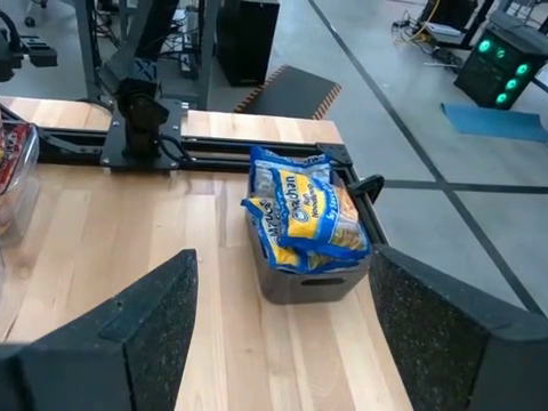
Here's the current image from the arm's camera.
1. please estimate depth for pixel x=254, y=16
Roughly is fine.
The depth is 233 centimetres.
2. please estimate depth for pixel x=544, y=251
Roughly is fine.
The depth is 202 centimetres.
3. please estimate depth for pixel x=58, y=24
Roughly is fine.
The depth is 272 centimetres.
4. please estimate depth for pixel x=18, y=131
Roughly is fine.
The depth is 47 centimetres.
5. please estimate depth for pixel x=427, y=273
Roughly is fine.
The depth is 9 centimetres.
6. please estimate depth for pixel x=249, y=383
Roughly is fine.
The depth is 41 centimetres.
